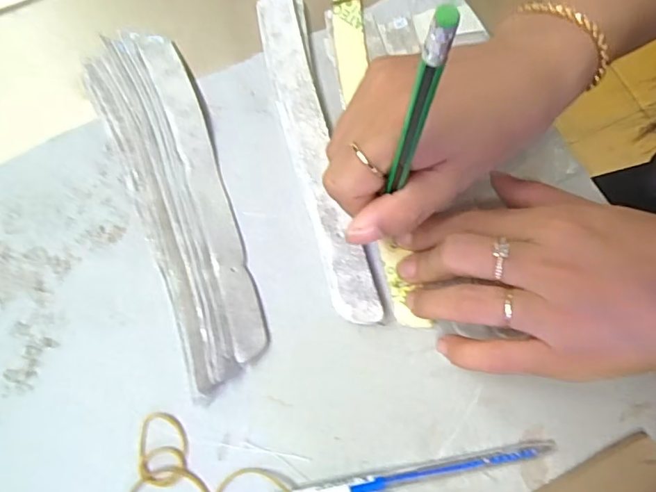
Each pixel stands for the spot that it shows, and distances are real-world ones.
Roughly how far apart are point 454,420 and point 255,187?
16.1cm

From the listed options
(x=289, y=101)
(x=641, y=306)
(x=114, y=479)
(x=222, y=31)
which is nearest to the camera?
(x=641, y=306)

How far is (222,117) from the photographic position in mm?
289

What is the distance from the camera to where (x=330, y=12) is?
0.303m

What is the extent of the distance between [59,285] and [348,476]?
17.6 centimetres

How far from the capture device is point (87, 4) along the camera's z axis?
0.303 meters

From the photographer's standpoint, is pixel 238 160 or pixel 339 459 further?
pixel 238 160

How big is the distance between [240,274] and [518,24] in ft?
0.599

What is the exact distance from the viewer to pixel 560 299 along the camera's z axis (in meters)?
0.208

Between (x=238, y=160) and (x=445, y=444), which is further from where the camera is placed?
(x=238, y=160)

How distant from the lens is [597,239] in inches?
8.11

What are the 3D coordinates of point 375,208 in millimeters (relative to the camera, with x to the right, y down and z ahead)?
(21, -17, 219)

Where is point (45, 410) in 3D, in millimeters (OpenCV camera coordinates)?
(-138, 80, 244)

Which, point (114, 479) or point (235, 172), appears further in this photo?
point (235, 172)

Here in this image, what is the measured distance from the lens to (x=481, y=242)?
22.0 cm

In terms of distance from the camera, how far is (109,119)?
27.5 cm

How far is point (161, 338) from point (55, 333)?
5.3 centimetres

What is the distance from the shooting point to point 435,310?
0.759 ft

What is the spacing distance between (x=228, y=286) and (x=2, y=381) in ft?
0.394

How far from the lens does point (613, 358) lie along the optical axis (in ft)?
0.680

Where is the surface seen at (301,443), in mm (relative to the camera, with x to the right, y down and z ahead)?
(-13, 97, 245)

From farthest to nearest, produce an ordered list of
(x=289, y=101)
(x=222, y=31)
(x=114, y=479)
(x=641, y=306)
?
(x=222, y=31) > (x=289, y=101) > (x=114, y=479) > (x=641, y=306)

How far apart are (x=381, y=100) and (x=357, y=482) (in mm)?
174
